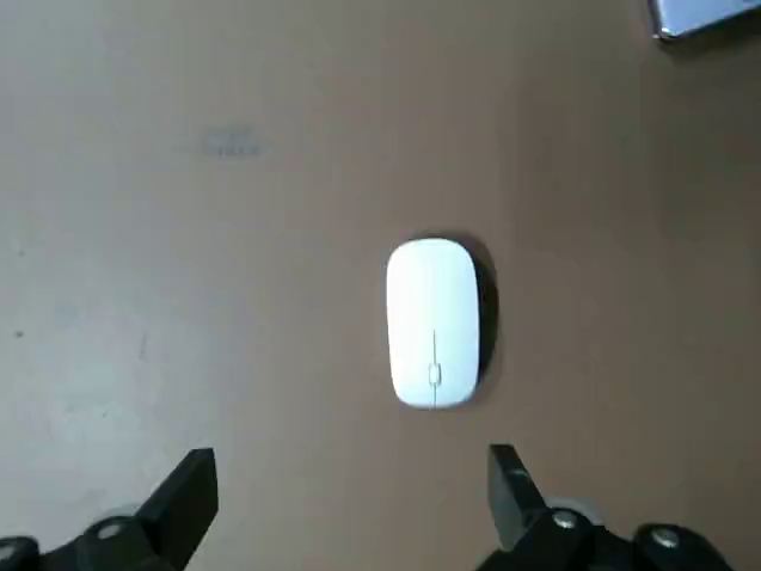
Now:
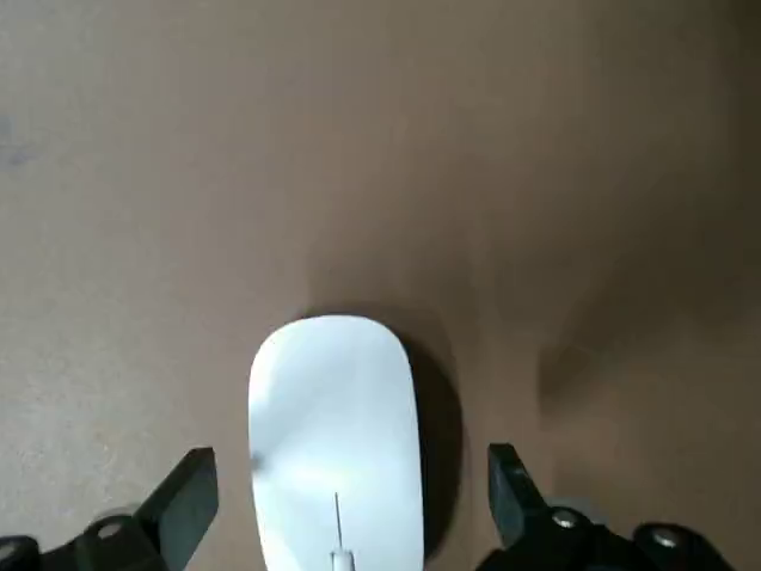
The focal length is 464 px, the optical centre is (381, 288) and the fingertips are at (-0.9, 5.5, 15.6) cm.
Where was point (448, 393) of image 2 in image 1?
[492, 287]
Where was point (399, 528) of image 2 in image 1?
[466, 355]
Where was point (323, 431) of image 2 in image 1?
[425, 301]
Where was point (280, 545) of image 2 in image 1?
[400, 364]
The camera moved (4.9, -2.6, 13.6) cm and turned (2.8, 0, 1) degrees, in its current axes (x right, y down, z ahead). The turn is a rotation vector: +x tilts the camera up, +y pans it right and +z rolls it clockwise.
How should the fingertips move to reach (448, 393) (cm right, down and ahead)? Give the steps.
Match in image 1: (492, 287)
Lens distortion: small
With the camera's turn undone = (492, 287) rotated by (-2.8, 0, -1) degrees = (492, 308)
Parallax in y = 308 - 393 = -85 px
Pixels from centre = 308 - 288 = 20 px
Depth = (focal length · move down - pixels from centre · move ahead) / parallax = (464 · (-2.6) - 20 · 13.6) / (-85) = (-1206.4 - 272) / (-85) = -1478.4 / (-85) = 17.4 cm
Right of the camera = (x - centre x) · depth / focal length = (448 - 381) · 17.4 / 464 = 2.5 cm
Down from the camera = (y - centre y) · depth / focal length = (393 - 288) · 17.4 / 464 = 3.9 cm
From the fingertips = (right, down, depth) - fingertips = (2.5, 3.9, 17.4) - (-0.9, 5.5, 15.6) = (3.4, -1.6, 1.8) cm
Would the fingertips close on that exact spot? no
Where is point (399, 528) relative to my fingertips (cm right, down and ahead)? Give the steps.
Match in image 1: (466, 355)
Lens distortion: small
With the camera's turn undone = (466, 355) rotated by (-2.8, 0, -1) degrees = (468, 377)
Parallax in y = 377 - 528 = -151 px
Pixels from centre = 377 - 288 = 89 px
Depth = (focal length · move down - pixels from centre · move ahead) / parallax = (464 · (-2.6) - 89 · 13.6) / (-151) = (-1206.4 - 1210.4) / (-151) = -2416.8 / (-151) = 16.0 cm
Right of the camera = (x - centre x) · depth / focal length = (399 - 381) · 16.0 / 464 = 0.6 cm
Down from the camera = (y - centre y) · depth / focal length = (528 - 288) · 16.0 / 464 = 8.3 cm
From the fingertips = (right, down, depth) - fingertips = (0.6, 8.3, 16.0) - (-0.9, 5.5, 15.6) = (1.5, 2.8, 0.4) cm
Would the fingertips close on that exact spot? no
